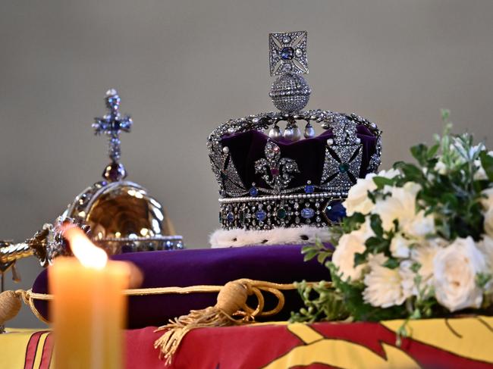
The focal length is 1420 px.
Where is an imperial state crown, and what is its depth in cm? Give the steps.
Position in the image: (287, 160)
Edges: (259, 242), (306, 32)
Apparent span = √((306 - 259)² + (242 - 32)²) = 215 px
True span ≈ 29.6 cm
Depth = focal length × true span / apparent span = 1420 × 29.6 / 215 = 195.5 cm
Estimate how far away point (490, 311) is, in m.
1.34
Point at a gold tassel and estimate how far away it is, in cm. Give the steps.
Position in the image: (219, 314)
Edges: (154, 344), (292, 285)
Apparent span = √((292 - 154)² + (344 - 285)²) = 150 px
True span ≈ 16.9 cm
Depth = focal length × true span / apparent span = 1420 × 16.9 / 150 = 160.0 cm
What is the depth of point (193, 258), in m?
1.72
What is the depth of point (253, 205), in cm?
195.6
